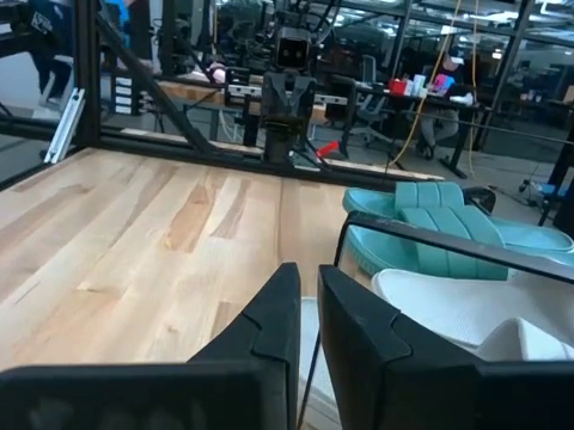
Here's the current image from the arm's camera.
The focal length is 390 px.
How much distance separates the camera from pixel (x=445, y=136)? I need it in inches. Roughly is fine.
182 inches
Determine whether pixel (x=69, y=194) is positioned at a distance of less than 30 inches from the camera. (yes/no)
yes
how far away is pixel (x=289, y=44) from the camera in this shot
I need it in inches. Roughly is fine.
22 inches
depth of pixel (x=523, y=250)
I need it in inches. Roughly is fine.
16 inches
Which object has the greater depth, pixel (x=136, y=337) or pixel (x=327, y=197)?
pixel (x=327, y=197)
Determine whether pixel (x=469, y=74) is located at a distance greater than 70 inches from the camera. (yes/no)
yes
